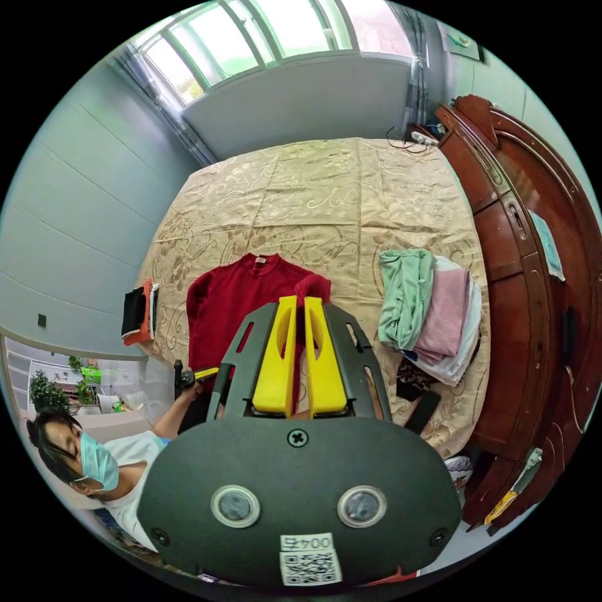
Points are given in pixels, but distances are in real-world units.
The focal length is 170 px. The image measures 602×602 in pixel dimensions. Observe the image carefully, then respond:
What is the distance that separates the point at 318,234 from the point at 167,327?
966mm

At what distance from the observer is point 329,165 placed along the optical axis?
823 millimetres

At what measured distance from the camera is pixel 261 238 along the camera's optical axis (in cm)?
79.7

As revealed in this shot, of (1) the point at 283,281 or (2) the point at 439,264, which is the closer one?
(2) the point at 439,264

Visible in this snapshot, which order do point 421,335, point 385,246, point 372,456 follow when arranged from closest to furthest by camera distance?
point 372,456 < point 421,335 < point 385,246

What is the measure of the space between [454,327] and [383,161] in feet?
3.233

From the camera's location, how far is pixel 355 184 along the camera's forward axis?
2.455 feet

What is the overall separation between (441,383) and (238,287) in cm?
90.9

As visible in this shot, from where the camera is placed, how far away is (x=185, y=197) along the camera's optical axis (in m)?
1.129

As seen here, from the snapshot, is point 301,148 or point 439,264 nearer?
point 439,264

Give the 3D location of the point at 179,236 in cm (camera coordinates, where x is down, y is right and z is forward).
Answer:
(-48.5, -85.7, 99.3)

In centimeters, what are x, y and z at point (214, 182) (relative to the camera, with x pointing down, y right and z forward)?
(-96.0, -68.7, 106.5)

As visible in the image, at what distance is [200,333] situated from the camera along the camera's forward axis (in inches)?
29.01

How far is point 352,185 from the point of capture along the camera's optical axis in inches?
29.53

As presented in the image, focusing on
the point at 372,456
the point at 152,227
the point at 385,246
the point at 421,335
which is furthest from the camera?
the point at 152,227

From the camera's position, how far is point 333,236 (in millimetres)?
708

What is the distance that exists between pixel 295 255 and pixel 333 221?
236mm

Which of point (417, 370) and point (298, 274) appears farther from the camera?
point (298, 274)

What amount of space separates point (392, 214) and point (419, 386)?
28.04 inches

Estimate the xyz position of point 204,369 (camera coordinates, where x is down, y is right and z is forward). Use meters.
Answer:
(0.269, -0.419, 0.655)

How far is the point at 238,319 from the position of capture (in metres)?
0.724

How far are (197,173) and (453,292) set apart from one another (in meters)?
2.054

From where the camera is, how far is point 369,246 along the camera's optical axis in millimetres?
664
